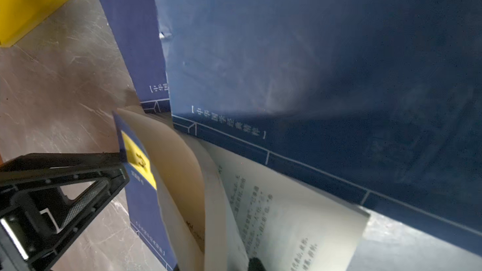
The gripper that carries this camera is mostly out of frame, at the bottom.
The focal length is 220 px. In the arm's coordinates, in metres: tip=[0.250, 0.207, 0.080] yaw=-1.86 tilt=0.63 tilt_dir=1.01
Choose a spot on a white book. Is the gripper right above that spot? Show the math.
White book: pixel (309, 234)
Where the gripper would land: (257, 217)
Gap right in the image ≈ 0.028 m
Gap up in the image ≈ 0.000 m
Image right, in the arm's axes = (cos(yaw), sin(yaw)) = (cos(-1.86), sin(-1.86)) = (-0.285, -0.958)
Image up, in the arm's axes = (-sin(yaw), cos(yaw)) = (0.958, -0.285)
Move = gap right × image right + gap up × image up = 0.028 × (-0.285, -0.958) + 0.000 × (0.958, -0.285) = (-0.008, -0.027) m
New position = tip + move = (0.250, 0.207) + (-0.008, -0.027) = (0.242, 0.180) m
Length of the move = √((-0.008)² + (-0.027)²) = 0.028 m
Lined up (within 0.02 m)? 0.028 ≥ 0.02, so no
